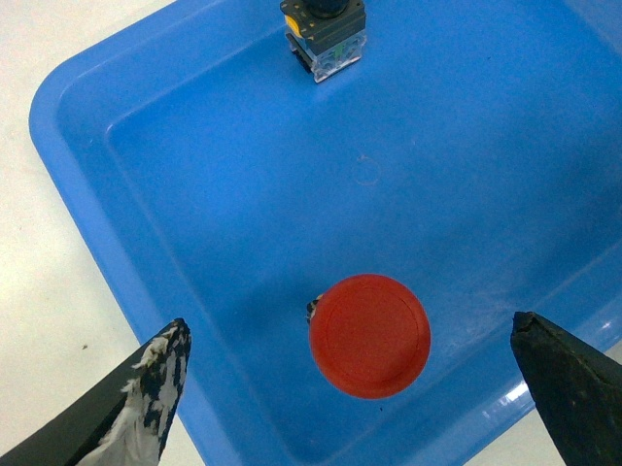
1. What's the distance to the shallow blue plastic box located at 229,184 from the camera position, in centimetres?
It's 21.1 centimetres away.
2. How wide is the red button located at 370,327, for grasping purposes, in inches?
roughly 1.4 inches
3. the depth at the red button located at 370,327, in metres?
The depth is 0.118 metres.
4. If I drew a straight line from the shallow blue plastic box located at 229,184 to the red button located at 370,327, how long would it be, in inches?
Looks like 5.0 inches.
